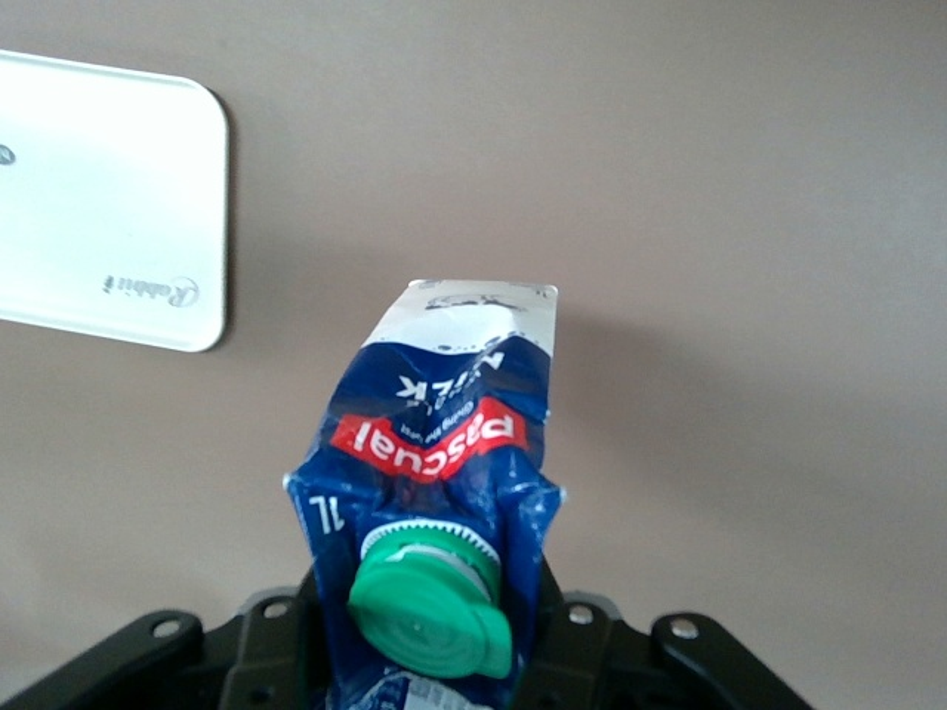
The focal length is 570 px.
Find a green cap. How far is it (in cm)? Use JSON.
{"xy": [425, 590], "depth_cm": 10.0}
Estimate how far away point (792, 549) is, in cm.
50.0
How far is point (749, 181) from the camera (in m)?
0.417
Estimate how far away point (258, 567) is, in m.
0.571
